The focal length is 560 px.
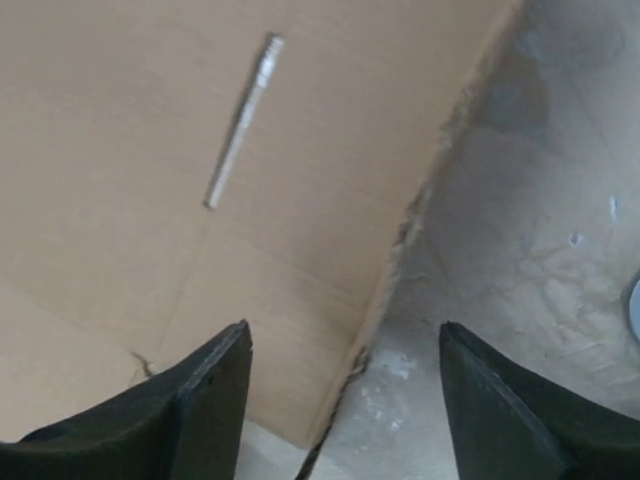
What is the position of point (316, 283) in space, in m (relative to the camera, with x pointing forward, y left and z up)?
(0.178, 0.001, -0.014)

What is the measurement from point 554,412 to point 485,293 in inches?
3.32

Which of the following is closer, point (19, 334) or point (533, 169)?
point (533, 169)

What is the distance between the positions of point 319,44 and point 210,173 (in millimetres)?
54

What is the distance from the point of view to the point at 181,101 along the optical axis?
18.2 centimetres

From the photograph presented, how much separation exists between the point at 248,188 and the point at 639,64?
119 mm

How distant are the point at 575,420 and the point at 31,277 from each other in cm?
19.2

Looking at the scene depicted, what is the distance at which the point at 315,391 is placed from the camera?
18.4 cm

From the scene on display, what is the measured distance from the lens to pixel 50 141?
0.198m

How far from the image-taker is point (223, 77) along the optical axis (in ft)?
0.581

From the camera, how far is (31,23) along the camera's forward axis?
0.194 meters

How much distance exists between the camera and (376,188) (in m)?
0.169

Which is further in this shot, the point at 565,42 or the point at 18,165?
the point at 18,165

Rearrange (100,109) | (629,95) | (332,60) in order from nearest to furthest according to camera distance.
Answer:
1. (629,95)
2. (332,60)
3. (100,109)

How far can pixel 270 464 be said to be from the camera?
0.633 feet

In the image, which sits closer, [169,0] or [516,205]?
[516,205]

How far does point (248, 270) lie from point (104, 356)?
0.211 feet

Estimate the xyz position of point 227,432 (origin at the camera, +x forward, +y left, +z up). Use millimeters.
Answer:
(120, 19, -40)

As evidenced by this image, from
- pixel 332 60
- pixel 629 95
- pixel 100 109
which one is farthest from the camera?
pixel 100 109

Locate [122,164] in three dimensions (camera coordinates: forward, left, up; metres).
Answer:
(0.191, 0.067, 0.026)

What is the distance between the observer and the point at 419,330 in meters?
0.172

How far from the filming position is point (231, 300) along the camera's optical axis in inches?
7.34

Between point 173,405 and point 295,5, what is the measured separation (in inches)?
4.96
